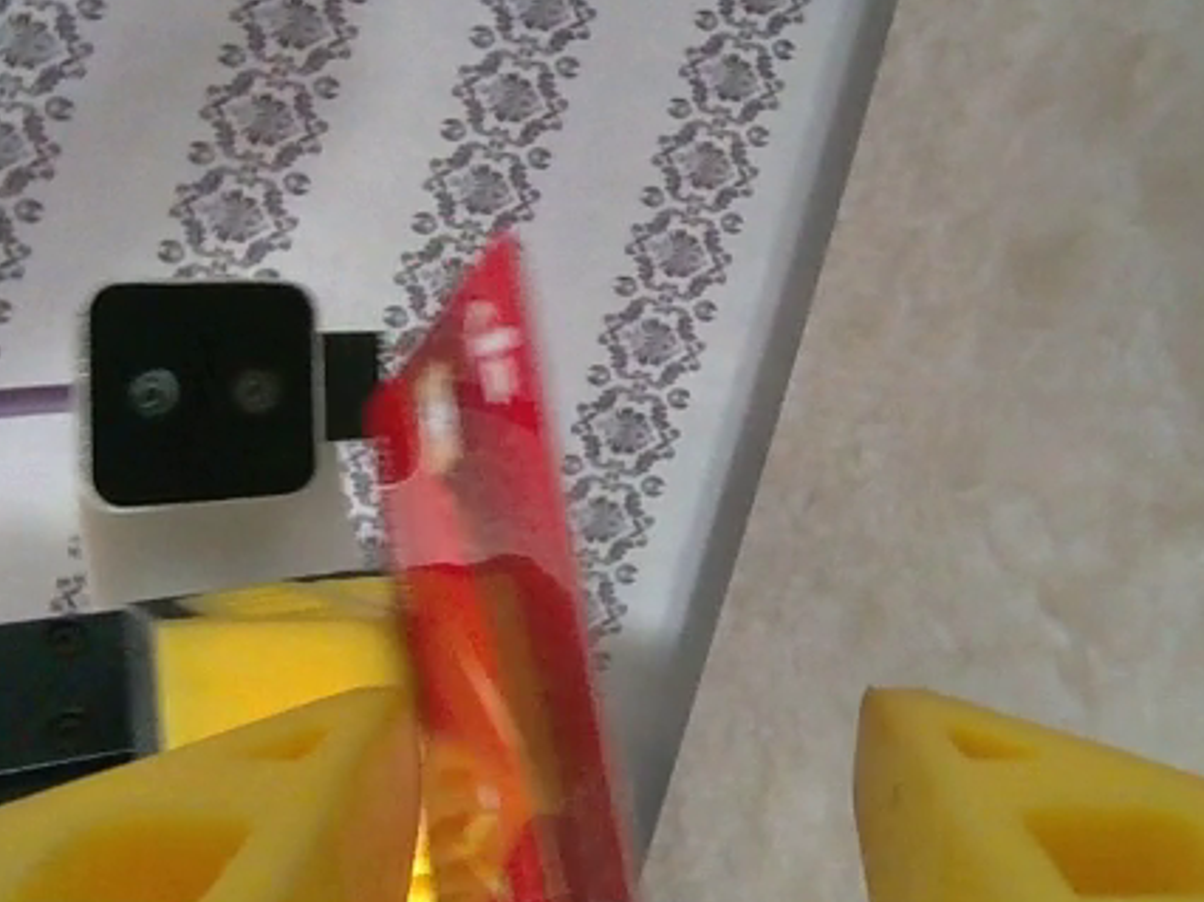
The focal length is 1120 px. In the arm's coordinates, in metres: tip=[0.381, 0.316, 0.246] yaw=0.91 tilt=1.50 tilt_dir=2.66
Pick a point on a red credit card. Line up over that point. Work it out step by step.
Red credit card: pixel (470, 538)
Where the gripper would land: right of the picture
Gap right in the picture ≈ -0.009 m
Gap up in the picture ≈ 0.025 m
Picture right, in the arm's axes = (cos(yaw), sin(yaw)) = (cos(0.91), sin(0.91)) = (0.614, 0.790)
Picture up, in the arm's axes = (-sin(yaw), cos(yaw)) = (-0.790, 0.614)
Move = gap right × picture right + gap up × picture up = -0.009 × (0.614, 0.790) + 0.025 × (-0.790, 0.614) = (-0.025, 0.008) m
New position = tip + move = (0.381, 0.316) + (-0.025, 0.008) = (0.356, 0.324) m
Length of the move = √((-0.025)² + 0.008²) = 0.026 m
Lined up before moving (within 0.02 m)? 0.026 ≥ 0.02, so no
